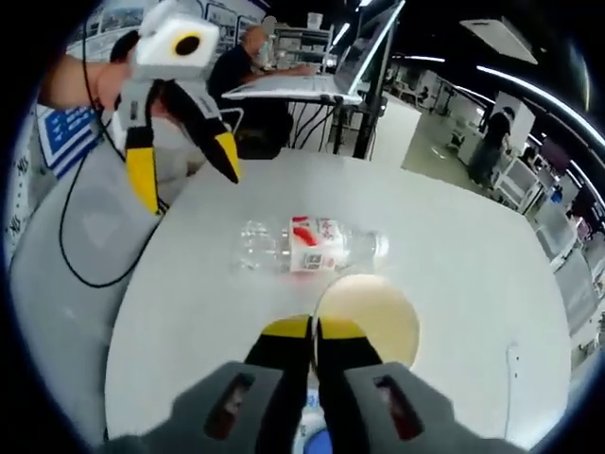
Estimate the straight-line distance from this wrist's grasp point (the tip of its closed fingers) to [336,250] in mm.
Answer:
78

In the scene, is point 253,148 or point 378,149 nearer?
point 253,148

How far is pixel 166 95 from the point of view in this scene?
0.408ft

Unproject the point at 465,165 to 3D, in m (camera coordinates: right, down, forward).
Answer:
(2.930, -1.208, 2.773)

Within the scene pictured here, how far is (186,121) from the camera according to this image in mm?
145

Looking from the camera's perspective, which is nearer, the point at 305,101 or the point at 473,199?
the point at 305,101

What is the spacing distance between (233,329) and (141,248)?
190mm

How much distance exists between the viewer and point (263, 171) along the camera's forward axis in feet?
1.161

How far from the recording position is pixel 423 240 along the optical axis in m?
0.288

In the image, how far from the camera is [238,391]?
0.046 m

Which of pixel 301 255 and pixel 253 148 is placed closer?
pixel 301 255

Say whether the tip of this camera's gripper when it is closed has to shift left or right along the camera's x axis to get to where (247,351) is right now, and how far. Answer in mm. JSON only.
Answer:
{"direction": "left", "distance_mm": 73}

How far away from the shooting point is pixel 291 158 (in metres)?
0.398

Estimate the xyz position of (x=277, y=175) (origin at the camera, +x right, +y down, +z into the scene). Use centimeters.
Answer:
(-6.1, -9.9, 35.0)

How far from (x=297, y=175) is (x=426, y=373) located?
36.8 cm

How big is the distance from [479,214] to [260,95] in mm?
584

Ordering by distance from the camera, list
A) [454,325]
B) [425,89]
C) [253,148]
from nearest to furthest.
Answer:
[454,325], [253,148], [425,89]

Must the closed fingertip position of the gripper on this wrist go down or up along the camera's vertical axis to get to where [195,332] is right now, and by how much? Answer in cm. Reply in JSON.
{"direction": "down", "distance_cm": 5.1}

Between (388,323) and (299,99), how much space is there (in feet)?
1.196

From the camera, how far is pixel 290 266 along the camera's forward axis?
0.202m

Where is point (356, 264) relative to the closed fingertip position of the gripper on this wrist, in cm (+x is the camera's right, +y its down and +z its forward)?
(4.7, -1.1, 11.7)

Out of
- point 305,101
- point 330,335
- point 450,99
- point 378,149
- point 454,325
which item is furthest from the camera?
point 450,99

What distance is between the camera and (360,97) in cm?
30.3

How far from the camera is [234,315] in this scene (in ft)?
0.594

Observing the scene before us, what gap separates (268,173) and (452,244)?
1.189ft

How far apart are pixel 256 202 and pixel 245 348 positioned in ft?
0.681

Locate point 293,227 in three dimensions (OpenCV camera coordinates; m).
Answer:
(-0.017, -0.002, 0.198)
